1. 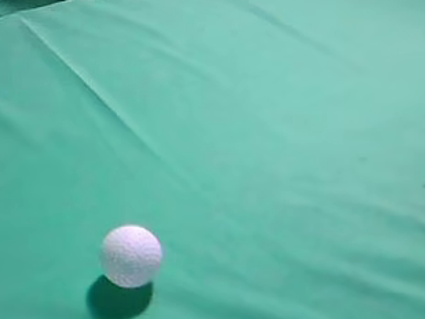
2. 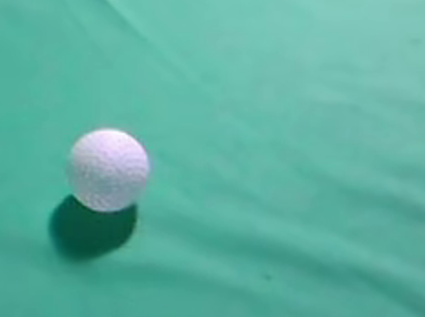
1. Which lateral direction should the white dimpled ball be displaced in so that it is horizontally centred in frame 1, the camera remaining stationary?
right
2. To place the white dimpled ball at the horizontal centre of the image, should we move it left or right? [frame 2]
right
